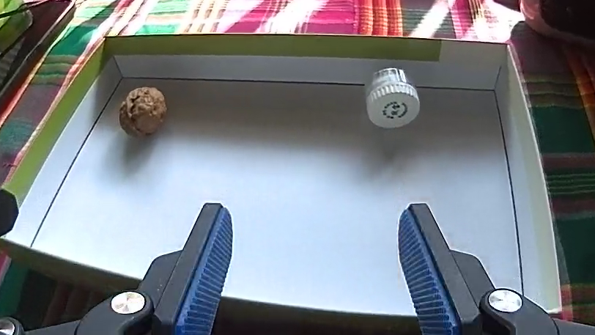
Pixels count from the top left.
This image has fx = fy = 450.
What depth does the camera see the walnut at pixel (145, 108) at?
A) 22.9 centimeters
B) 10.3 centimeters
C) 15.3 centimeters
A)
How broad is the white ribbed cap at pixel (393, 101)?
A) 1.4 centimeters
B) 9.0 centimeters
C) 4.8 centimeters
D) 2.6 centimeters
D)
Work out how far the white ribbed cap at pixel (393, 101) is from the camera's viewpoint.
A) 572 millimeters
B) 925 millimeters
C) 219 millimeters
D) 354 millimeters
C)
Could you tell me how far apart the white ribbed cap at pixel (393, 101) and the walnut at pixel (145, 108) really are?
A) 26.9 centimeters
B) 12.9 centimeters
B)
